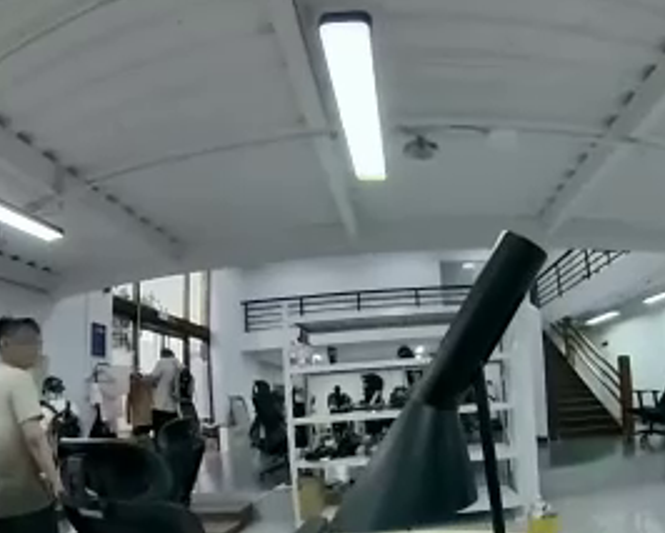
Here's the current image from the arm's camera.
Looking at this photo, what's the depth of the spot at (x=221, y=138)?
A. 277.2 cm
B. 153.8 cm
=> A
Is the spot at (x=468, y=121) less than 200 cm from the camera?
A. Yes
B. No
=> B
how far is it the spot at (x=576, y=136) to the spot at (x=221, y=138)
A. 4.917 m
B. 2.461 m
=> B
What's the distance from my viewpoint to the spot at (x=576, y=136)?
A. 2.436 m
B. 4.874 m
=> A
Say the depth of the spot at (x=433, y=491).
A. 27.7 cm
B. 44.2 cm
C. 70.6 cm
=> A
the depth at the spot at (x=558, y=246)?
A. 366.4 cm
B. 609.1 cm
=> A
